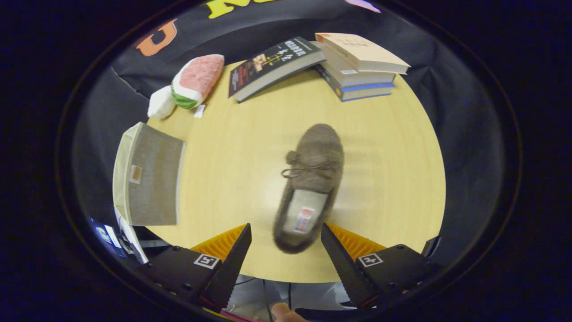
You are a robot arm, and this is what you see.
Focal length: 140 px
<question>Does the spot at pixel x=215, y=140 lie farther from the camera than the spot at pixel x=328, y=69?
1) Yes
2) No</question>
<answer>1</answer>
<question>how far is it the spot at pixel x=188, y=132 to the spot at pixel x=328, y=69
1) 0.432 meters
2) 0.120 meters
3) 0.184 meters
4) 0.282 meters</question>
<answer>1</answer>
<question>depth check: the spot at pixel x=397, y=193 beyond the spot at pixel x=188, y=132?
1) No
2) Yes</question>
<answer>1</answer>
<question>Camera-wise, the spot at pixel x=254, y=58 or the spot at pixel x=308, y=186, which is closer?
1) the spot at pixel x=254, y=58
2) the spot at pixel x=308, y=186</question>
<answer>2</answer>
